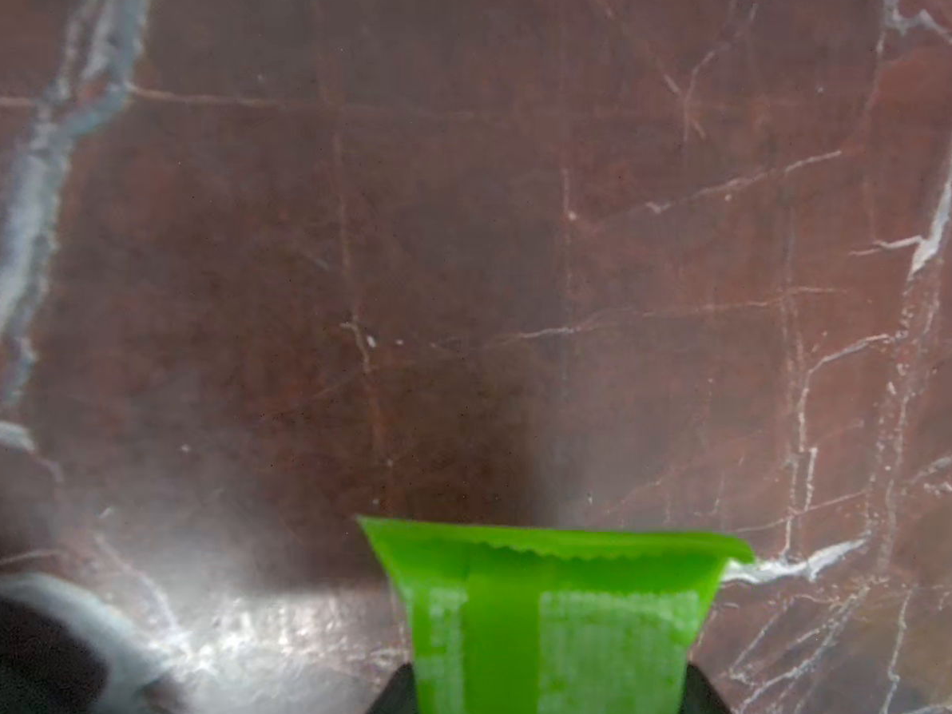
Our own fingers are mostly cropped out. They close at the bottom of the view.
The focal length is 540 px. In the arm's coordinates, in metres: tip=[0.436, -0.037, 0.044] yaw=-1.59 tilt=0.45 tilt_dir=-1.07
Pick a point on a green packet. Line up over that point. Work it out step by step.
Green packet: at (556, 622)
Going straight down, the gripper lands at: (548, 690)
Error right in the picture ≈ -0.005 m
Error up in the picture ≈ 0.023 m
Picture right, in the arm's axes = (cos(yaw), sin(yaw)) = (cos(-1.59), sin(-1.59)) = (-0.019, -1.000)
Picture up, in the arm's axes = (-sin(yaw), cos(yaw)) = (1.000, -0.019)
Move = error right · picture right + error up · picture up = -0.005 · (-0.019, -1.000) + 0.023 · (1.000, -0.019) = (0.023, 0.005) m
New position = tip + move = (0.436, -0.037) + (0.023, 0.005) = (0.459, -0.032) m
Length of the move = √(0.023² + 0.005²) = 0.024 m
Lined up to begin with (within 0.02 m)? 0.024 ≥ 0.02, so no
